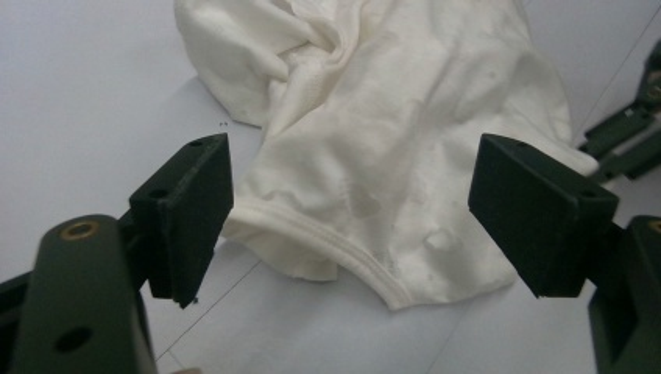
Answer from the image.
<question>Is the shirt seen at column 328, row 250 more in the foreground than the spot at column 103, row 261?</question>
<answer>No</answer>
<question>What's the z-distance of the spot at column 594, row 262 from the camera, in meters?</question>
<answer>Approximately 0.076 m</answer>
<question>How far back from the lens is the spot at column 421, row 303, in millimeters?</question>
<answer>Approximately 168 mm</answer>
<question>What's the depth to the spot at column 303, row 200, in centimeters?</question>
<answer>Approximately 14.8 cm</answer>
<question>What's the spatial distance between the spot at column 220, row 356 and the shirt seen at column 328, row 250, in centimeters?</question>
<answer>Approximately 6.6 cm</answer>
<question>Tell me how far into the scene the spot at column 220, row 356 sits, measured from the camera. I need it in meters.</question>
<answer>Approximately 0.147 m</answer>
